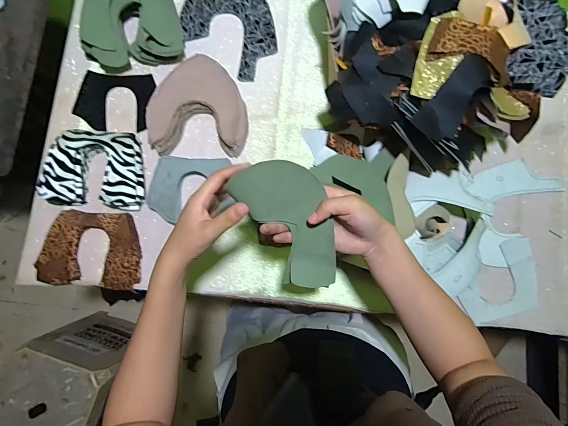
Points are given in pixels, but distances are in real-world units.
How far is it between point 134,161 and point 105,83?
0.598 feet

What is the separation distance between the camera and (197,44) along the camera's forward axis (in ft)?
2.058

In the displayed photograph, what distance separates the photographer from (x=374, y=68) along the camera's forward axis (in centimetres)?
46.3

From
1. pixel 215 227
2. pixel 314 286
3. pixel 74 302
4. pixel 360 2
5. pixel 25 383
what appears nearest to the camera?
pixel 215 227

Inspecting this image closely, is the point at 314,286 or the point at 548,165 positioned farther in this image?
the point at 548,165

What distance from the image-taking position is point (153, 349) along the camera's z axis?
349 millimetres

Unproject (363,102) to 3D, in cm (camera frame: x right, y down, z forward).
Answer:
(11.8, -16.3, 46.6)

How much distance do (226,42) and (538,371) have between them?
1398 mm

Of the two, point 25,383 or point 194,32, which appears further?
point 25,383

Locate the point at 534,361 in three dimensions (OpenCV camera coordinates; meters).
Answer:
(0.898, 0.531, 1.090)

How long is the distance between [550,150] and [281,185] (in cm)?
53.9

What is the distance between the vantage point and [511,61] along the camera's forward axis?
44.7 centimetres

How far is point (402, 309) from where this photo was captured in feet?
1.202

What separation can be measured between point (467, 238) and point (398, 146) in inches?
7.81

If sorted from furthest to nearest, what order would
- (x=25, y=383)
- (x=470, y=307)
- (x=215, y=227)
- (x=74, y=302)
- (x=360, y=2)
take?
(x=74, y=302)
(x=25, y=383)
(x=470, y=307)
(x=360, y=2)
(x=215, y=227)

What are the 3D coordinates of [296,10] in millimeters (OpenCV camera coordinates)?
(25, -398, 629)

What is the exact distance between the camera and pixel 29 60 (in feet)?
2.108

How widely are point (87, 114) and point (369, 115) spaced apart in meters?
0.516

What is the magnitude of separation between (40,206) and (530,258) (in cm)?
87.6

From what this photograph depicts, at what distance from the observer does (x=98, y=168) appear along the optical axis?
0.604 meters

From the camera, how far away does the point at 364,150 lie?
0.562m

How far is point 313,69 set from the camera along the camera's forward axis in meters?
0.616
